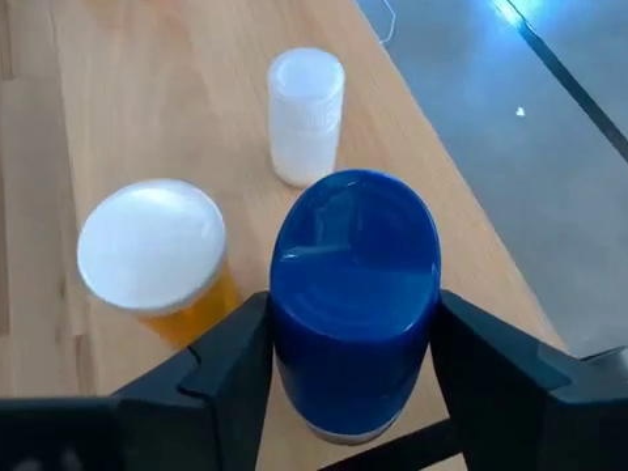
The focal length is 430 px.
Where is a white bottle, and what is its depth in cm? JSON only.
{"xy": [308, 77], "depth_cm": 17.3}
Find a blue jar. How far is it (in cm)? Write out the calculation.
Position in the image: (356, 247)
Opposite edges: (271, 300), (431, 312)
Span in pixels = √((431 - 271)² + (312 - 300)²) = 160 px
True span ≈ 3.5 cm
Depth = focal length × true span / span in pixels = 430 × 3.5 / 160 = 9.4 cm
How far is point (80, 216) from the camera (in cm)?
20.6
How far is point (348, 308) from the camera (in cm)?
9.0
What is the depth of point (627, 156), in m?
1.552
